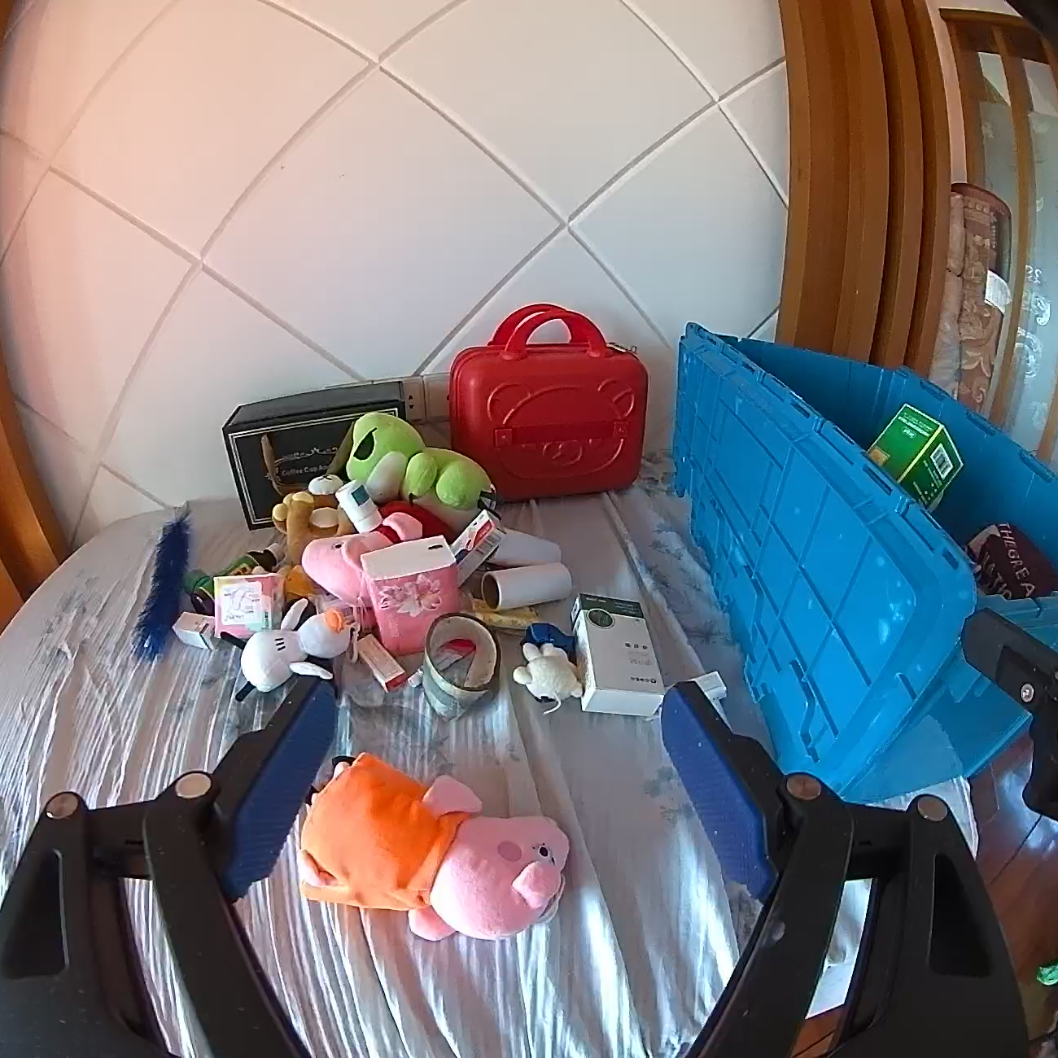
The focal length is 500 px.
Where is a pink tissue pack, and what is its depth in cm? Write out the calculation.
Pixel: (415, 594)
Endpoints: (401, 544), (427, 630)
Size in the image = sqrt((427 - 401)**2 + (630 - 544)**2) = 90 px
Real size ~ 8.9 cm
Depth = focal length * real size / size in the image = 500 * 8.9 / 90 = 49.4 cm
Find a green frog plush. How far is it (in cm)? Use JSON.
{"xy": [407, 467], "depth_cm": 59.9}
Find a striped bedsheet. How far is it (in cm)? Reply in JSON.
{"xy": [89, 732], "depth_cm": 40.7}
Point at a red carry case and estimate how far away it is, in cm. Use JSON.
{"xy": [548, 416], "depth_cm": 67.3}
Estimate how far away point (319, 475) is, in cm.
70.2
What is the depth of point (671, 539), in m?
0.69
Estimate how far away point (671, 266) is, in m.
0.73
